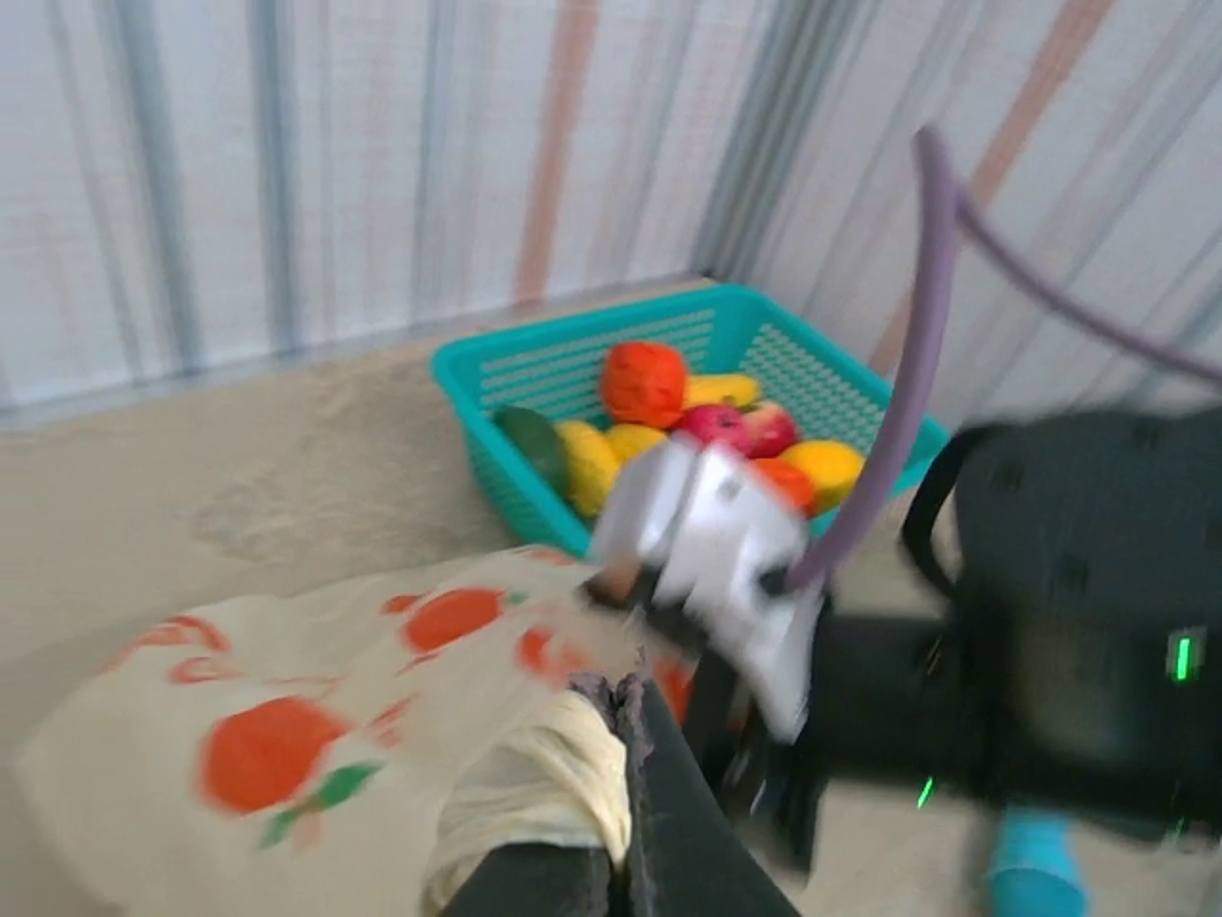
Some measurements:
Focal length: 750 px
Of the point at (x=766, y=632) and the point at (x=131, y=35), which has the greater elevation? the point at (x=766, y=632)
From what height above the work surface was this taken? 41.5 cm
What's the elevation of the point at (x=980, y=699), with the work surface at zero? 26.2 cm
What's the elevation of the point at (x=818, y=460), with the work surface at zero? 6.5 cm
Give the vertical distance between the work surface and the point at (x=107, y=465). 0.0 cm
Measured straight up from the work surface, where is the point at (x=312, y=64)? 23.2 cm
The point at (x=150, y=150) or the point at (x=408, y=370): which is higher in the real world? the point at (x=150, y=150)
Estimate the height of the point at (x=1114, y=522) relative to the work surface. 33.7 cm
